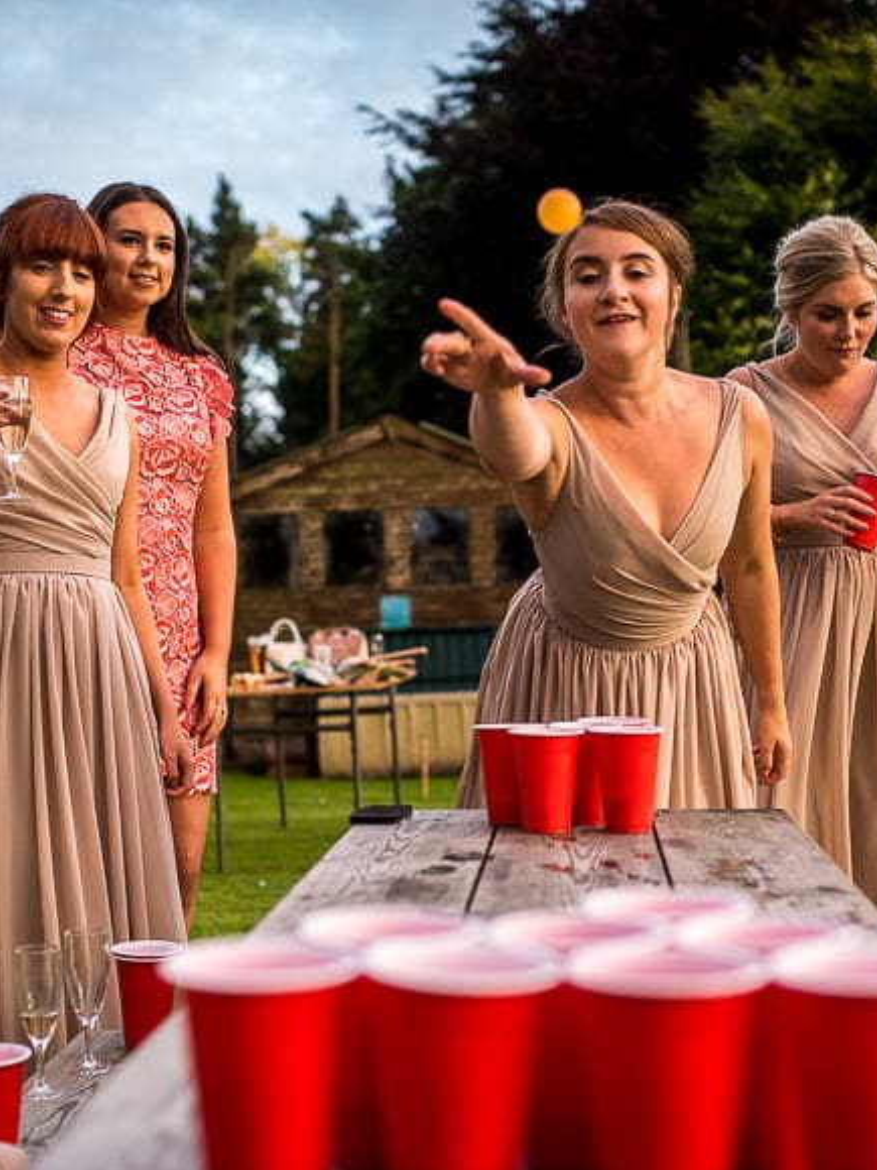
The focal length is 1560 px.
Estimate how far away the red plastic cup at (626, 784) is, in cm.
287.5
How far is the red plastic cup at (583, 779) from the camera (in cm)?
297.1
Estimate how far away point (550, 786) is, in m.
2.848
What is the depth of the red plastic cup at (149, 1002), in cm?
303.9
